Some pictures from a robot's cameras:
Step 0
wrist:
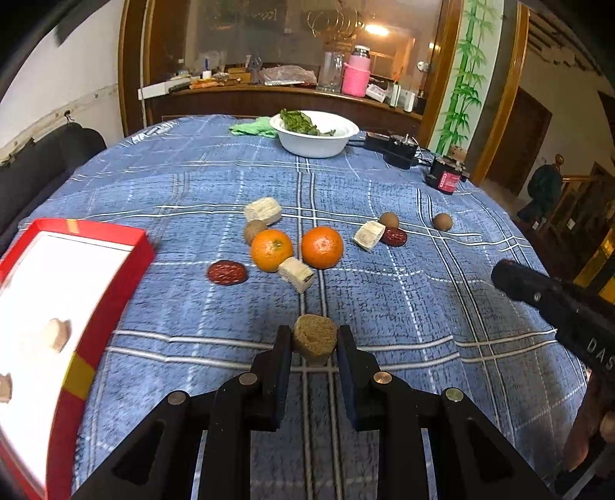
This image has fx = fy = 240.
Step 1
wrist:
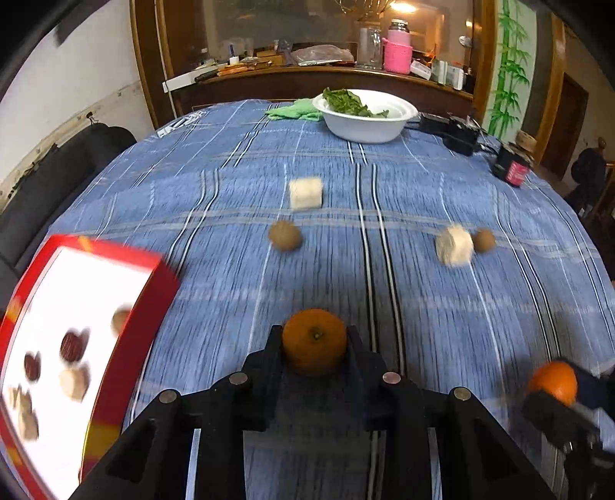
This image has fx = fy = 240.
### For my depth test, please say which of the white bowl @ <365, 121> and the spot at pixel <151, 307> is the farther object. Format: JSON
{"estimate": "white bowl @ <365, 121>"}

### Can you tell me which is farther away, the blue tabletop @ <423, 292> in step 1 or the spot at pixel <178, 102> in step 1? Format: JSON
{"estimate": "spot at pixel <178, 102> in step 1"}

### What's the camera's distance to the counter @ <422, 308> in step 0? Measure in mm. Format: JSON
{"estimate_mm": 179}

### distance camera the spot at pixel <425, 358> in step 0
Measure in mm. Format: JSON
{"estimate_mm": 149}

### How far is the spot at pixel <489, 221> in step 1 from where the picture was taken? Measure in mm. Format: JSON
{"estimate_mm": 190}

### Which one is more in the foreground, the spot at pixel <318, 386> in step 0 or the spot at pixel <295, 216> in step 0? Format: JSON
{"estimate": "spot at pixel <318, 386> in step 0"}

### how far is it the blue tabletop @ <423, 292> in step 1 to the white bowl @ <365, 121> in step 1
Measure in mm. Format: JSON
{"estimate_mm": 218}

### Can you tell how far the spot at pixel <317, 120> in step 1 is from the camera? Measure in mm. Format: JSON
{"estimate_mm": 351}

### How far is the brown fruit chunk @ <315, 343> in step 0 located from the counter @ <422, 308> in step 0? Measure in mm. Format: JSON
{"estimate_mm": 115}

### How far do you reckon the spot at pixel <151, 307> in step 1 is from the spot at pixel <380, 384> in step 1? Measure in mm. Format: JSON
{"estimate_mm": 136}

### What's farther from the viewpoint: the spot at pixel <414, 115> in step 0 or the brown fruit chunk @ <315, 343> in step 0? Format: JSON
{"estimate": "spot at pixel <414, 115> in step 0"}

